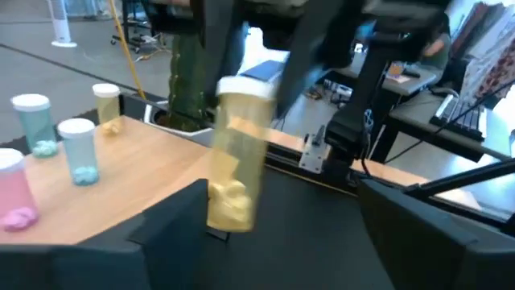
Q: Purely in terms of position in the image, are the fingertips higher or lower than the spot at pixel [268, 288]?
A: higher
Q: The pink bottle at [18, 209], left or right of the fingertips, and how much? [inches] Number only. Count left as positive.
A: 7.6
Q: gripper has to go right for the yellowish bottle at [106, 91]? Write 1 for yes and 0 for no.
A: 0
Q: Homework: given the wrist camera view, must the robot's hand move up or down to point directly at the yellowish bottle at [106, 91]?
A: up
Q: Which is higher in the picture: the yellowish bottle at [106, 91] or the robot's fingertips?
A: the yellowish bottle at [106, 91]
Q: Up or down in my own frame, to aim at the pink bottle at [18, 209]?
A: down
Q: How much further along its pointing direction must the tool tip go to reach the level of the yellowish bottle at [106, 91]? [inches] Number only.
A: 8.3
